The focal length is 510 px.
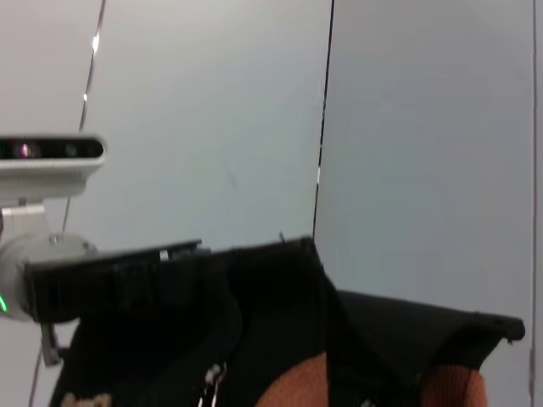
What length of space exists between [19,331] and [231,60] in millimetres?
465

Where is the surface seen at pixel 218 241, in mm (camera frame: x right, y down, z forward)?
(-85, 53, 740)

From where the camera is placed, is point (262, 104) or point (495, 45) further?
point (262, 104)

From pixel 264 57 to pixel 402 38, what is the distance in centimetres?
21.0

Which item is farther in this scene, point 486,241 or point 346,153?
point 346,153

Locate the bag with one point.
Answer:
(373,340)

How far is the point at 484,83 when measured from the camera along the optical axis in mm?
623

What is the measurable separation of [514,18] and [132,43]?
1.579 feet

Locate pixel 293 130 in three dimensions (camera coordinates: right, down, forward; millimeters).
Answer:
(27, -120, 827)

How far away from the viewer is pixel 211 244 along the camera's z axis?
2.409ft

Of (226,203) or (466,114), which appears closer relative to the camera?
(466,114)

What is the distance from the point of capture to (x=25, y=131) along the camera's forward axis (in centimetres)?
62.0

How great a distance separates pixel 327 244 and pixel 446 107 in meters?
0.266

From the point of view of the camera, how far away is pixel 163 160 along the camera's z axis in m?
0.710

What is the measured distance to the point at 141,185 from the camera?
2.268 feet

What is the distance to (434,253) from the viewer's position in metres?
0.629

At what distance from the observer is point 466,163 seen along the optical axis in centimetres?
62.0

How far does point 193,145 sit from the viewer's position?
2.414 ft
